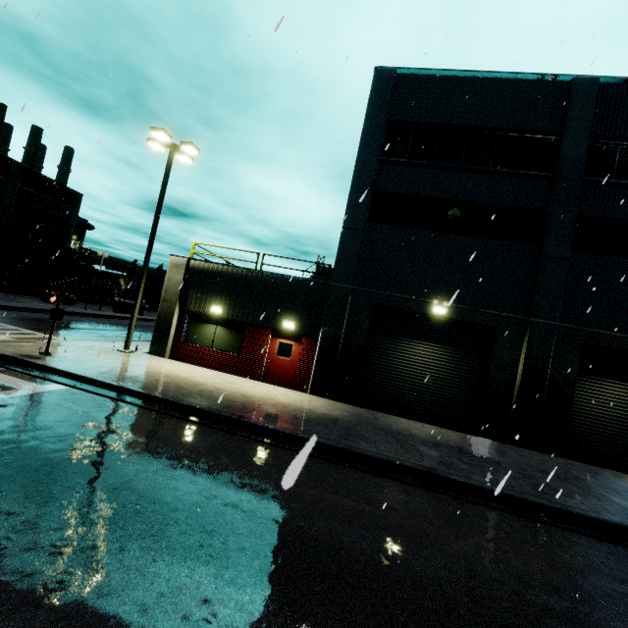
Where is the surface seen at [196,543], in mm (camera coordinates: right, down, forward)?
(-1562, 3053, 4184)

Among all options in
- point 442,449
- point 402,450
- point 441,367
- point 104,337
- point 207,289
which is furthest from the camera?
point 104,337

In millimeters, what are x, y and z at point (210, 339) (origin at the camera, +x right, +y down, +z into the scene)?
(-4917, 1188, 14914)

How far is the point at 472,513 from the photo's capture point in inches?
258

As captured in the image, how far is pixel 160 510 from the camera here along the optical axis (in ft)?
15.3

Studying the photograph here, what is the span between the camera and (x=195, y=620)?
10.4 feet

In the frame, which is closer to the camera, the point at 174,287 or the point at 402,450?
the point at 402,450

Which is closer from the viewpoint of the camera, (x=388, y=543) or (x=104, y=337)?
(x=388, y=543)

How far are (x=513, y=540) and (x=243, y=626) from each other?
5.28 metres

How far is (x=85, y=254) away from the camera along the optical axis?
61.7 meters

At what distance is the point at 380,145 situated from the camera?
13.9 meters

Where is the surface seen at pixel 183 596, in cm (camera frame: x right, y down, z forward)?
(-141, 305, 339)

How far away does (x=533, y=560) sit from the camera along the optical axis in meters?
5.34

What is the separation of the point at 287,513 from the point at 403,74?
17308mm

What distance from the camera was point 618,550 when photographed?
20.6 feet

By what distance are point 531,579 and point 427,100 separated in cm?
1633

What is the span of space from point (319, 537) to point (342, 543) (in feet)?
1.20

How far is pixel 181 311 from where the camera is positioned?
15164 mm

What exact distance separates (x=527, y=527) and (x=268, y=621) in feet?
19.4

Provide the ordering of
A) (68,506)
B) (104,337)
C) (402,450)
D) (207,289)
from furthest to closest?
(104,337)
(207,289)
(402,450)
(68,506)

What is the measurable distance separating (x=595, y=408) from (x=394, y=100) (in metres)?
15.2

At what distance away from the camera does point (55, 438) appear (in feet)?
20.0
